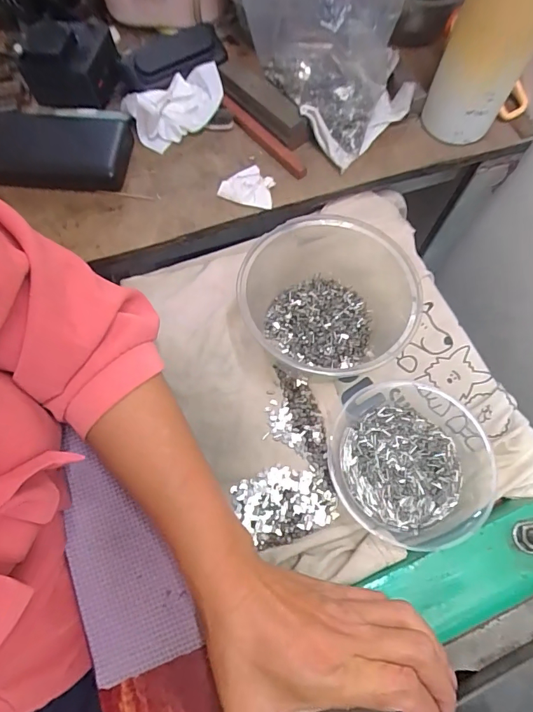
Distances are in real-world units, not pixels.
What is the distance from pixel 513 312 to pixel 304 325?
0.309 m

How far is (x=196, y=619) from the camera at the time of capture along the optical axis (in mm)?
327

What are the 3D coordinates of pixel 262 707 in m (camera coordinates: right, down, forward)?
(-0.002, 0.177, 0.220)

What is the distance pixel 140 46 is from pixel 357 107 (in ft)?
0.871

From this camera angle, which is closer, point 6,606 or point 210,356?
point 6,606

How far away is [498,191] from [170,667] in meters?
0.575

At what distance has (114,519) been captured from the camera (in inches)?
13.85

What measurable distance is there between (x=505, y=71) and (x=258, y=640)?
0.468 meters

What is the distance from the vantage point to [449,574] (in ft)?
0.964

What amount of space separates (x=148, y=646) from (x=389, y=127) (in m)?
0.520

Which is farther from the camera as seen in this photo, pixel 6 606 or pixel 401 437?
pixel 401 437

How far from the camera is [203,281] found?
0.412 m

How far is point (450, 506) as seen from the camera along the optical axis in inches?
13.15

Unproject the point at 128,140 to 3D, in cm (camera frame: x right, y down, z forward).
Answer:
(-14.0, -21.8, 44.1)

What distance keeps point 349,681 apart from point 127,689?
197 mm

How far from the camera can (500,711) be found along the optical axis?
0.795ft

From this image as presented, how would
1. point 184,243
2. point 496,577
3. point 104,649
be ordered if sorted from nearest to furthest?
1. point 496,577
2. point 104,649
3. point 184,243

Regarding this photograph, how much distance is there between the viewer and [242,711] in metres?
0.221

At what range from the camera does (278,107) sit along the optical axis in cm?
42.9

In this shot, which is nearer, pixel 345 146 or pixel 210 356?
pixel 210 356

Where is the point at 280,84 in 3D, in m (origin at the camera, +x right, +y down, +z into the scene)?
(0.014, -0.281, 0.451)

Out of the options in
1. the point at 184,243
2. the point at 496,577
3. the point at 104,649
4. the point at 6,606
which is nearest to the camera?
the point at 6,606

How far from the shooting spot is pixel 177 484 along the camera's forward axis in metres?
0.264
